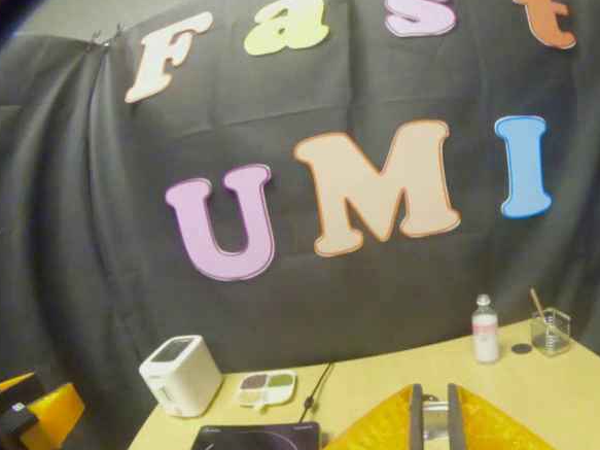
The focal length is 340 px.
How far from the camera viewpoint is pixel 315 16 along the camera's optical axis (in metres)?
0.751

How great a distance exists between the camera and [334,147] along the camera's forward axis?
0.778 metres

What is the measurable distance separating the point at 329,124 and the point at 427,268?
19.05 inches

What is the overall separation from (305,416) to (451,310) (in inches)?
19.82

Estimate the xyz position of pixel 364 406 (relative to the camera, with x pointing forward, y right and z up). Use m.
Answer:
(0.600, 0.106, -0.435)

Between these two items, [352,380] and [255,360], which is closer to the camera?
[352,380]

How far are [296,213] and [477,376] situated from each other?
0.607 m

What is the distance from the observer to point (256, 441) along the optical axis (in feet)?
1.600

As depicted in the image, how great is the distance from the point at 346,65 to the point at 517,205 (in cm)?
63.0

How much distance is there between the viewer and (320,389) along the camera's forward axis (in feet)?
2.334

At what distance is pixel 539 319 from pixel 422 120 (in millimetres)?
653

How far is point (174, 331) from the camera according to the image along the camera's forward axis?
848mm

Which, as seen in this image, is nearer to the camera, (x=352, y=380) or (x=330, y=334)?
(x=352, y=380)

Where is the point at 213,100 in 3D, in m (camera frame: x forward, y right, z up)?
(0.768, -0.247, 0.347)

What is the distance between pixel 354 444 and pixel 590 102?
3.746 ft

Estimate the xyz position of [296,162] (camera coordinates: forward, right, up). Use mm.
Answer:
(789, -14, 169)

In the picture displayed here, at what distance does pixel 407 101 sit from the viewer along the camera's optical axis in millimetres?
759

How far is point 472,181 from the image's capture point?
75.3cm

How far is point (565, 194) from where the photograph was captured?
2.318 ft

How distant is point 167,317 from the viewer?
843mm

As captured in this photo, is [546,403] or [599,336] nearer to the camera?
[546,403]
